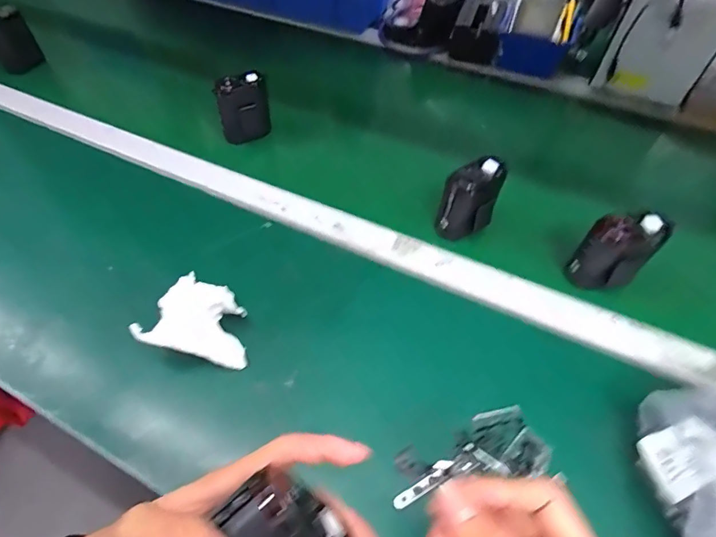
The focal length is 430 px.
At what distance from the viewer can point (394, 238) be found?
505 millimetres

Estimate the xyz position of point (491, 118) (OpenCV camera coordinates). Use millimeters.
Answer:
(255, -290, 865)

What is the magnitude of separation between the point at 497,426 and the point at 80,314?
2.608ft

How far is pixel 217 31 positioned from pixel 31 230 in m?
0.505

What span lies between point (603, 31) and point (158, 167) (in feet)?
2.398

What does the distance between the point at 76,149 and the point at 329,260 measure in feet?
1.320

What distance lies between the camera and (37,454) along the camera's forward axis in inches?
38.44

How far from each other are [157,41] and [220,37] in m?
0.117

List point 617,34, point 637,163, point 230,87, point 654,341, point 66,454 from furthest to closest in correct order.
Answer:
point 66,454, point 637,163, point 617,34, point 230,87, point 654,341

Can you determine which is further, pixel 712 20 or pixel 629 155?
pixel 629 155

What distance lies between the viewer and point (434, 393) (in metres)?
0.484

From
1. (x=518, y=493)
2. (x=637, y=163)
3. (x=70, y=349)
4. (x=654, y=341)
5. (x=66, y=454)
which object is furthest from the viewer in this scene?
(x=66, y=454)

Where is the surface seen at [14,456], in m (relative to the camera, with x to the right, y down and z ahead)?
(-0.805, 0.440, 0.952)

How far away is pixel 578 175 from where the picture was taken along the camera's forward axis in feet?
2.677

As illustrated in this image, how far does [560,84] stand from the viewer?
29.91 inches

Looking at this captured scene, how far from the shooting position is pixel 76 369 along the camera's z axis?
2.773ft

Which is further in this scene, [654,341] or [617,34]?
[617,34]

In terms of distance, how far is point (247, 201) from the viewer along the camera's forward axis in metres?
0.527

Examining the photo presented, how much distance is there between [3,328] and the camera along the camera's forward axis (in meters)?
0.777

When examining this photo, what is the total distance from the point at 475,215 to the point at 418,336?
0.480 ft

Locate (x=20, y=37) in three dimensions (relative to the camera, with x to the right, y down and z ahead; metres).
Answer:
(-0.487, -0.332, 0.586)

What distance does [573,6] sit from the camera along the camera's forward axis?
0.746 m

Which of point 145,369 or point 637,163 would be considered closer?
point 637,163
